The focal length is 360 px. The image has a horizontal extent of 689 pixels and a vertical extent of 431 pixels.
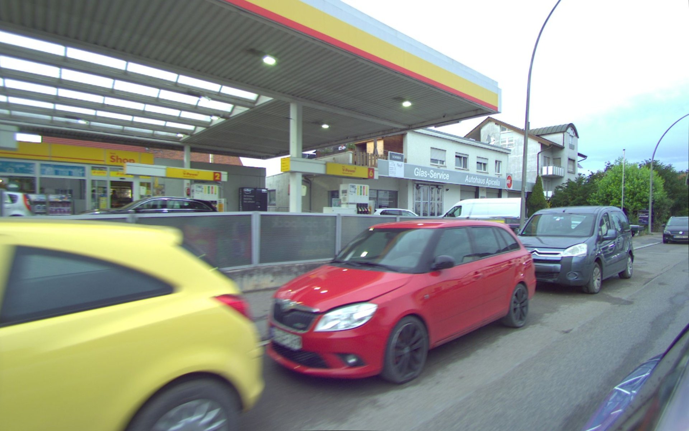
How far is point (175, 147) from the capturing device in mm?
22586

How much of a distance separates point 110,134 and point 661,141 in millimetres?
40626

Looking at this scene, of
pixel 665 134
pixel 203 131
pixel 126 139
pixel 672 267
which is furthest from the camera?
pixel 665 134

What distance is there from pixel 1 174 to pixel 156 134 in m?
6.84

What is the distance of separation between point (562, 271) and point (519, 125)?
44.7 meters

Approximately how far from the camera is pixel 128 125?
666 inches

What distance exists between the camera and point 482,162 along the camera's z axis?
34.2 metres

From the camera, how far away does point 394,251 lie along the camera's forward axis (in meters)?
5.34

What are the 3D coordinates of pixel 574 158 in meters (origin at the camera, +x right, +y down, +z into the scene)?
(29.47, -6.34, 44.78)

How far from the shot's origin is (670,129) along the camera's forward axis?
29517mm

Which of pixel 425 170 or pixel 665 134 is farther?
pixel 665 134

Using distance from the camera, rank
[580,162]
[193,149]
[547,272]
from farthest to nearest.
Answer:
[580,162] → [193,149] → [547,272]

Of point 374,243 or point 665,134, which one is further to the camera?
point 665,134

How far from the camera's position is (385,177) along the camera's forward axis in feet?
80.0

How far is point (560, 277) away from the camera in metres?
6.81

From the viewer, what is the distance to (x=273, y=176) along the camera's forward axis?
28136 millimetres

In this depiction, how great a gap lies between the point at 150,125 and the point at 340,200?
426 inches

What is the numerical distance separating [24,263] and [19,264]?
2cm

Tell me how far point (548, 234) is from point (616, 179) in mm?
36939

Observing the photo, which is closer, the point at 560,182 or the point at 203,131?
the point at 203,131

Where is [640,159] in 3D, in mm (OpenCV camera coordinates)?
(30595, -5065, 36278)

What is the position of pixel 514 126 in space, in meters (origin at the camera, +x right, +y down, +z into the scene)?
(21.07, -9.84, 42.92)

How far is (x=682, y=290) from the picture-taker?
23.6 feet
